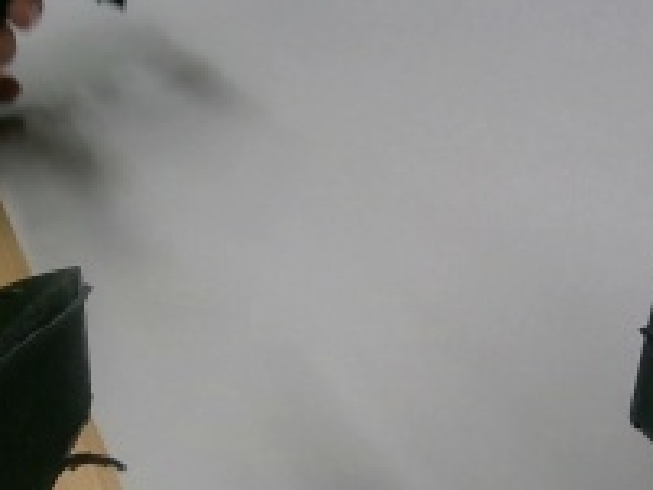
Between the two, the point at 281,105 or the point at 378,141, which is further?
the point at 281,105

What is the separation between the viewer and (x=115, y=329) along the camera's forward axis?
0.849 feet

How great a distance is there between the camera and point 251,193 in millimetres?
298

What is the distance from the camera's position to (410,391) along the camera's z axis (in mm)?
214

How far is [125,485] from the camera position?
0.691 ft

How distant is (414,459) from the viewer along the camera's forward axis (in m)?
0.198

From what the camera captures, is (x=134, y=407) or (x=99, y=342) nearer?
(x=134, y=407)

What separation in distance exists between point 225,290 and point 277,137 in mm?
91

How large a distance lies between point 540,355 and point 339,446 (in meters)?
0.066

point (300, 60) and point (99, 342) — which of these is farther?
point (300, 60)

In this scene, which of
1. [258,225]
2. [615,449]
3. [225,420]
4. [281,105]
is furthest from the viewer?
[281,105]

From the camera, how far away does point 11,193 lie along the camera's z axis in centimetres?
33.9

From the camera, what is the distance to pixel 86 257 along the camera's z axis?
292 millimetres

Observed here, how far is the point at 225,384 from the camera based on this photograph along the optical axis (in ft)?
0.754

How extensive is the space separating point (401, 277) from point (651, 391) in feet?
0.507

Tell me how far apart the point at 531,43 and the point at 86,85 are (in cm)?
23.8

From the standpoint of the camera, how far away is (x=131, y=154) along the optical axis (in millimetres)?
339

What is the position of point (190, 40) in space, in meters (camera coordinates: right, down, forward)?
(-0.079, -0.117, 0.408)

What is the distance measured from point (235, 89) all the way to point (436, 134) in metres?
0.115

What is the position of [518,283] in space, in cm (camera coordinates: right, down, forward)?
(6.2, 1.3, 23.4)

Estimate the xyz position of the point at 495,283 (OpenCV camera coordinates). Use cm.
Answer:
(5.5, 1.3, 23.6)

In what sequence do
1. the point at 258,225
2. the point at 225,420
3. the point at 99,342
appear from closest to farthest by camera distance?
the point at 225,420 < the point at 99,342 < the point at 258,225

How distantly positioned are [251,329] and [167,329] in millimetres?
33
